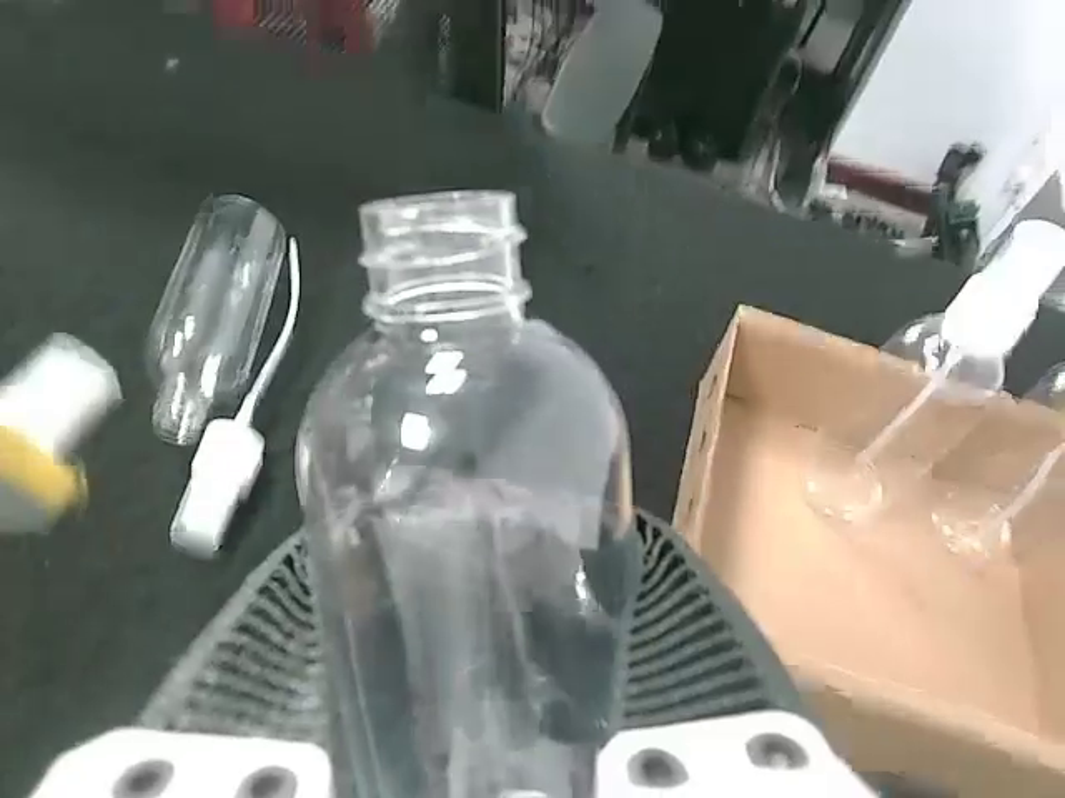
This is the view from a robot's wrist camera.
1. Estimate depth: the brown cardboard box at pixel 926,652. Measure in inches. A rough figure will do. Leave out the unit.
12
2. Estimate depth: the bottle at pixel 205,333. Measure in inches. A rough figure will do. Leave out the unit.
13
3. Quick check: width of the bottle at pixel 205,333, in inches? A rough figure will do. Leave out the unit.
2
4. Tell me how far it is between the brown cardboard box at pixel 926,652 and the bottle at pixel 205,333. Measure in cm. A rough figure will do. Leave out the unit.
32
